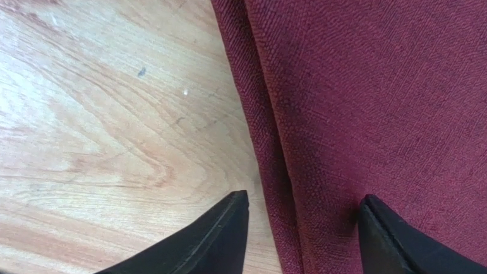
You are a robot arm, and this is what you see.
Prompt: From the tips of the fingers, how far is it to the soft dark red cloth napkin seen at <472, 66> (centimetres)?
Response: approx. 8.9 cm

